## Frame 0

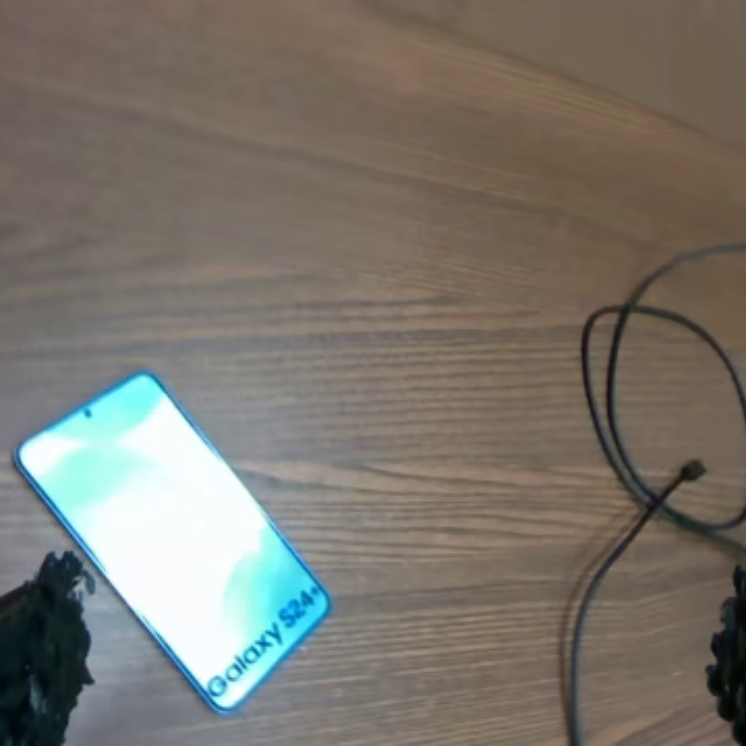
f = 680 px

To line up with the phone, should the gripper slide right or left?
left
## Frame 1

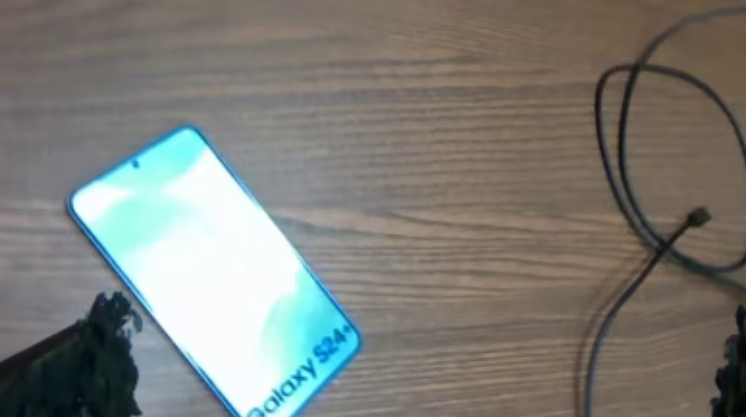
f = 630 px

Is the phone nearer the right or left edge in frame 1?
left
